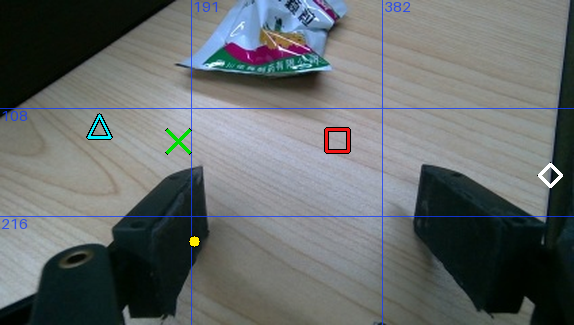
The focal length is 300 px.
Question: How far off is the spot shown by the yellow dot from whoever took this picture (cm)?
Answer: 8 centimetres

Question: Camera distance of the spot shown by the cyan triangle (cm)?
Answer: 13 centimetres

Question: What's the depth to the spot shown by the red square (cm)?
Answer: 12 centimetres

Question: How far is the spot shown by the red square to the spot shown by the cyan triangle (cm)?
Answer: 10 centimetres

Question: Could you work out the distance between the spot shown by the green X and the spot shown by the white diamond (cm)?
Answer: 15 centimetres

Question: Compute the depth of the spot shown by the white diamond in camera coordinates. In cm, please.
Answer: 12 centimetres

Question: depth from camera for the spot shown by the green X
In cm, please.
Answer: 12 centimetres

